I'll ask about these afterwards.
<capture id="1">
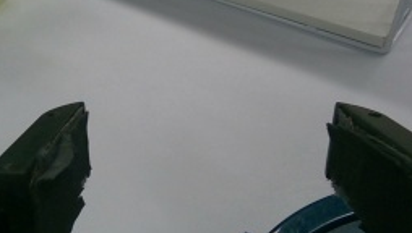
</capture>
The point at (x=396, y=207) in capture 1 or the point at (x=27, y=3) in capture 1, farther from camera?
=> point at (x=27, y=3) in capture 1
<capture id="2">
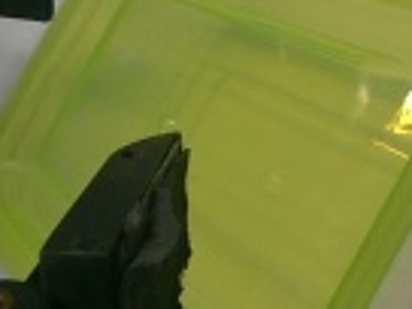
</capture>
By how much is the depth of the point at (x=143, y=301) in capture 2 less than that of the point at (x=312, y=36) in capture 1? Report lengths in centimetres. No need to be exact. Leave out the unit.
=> 22
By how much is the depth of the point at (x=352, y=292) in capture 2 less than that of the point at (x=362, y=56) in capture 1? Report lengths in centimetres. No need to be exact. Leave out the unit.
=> 13
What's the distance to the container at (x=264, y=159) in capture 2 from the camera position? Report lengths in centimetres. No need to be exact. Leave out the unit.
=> 20
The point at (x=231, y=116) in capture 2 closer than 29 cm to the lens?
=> Yes
